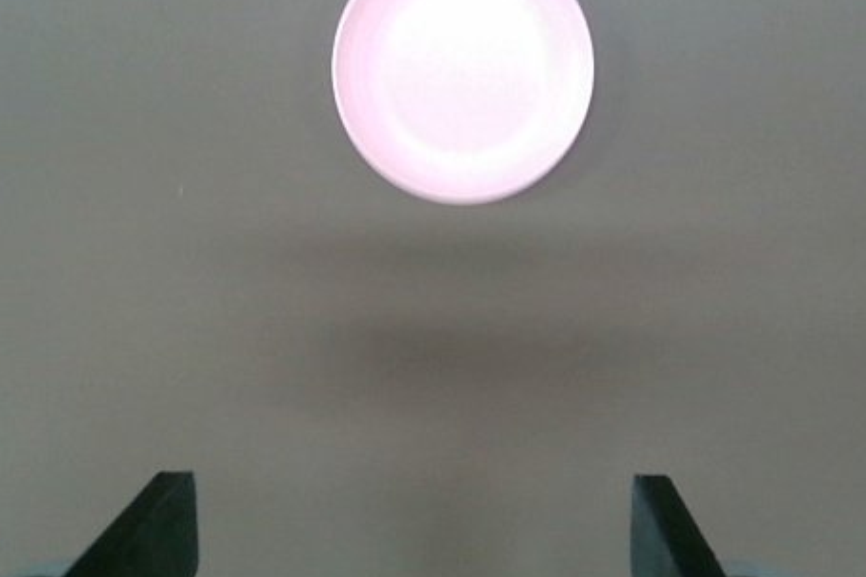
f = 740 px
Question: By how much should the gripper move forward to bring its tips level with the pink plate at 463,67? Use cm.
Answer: 42.6 cm.

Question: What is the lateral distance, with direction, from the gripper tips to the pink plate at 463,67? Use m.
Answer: Right 0.010 m.

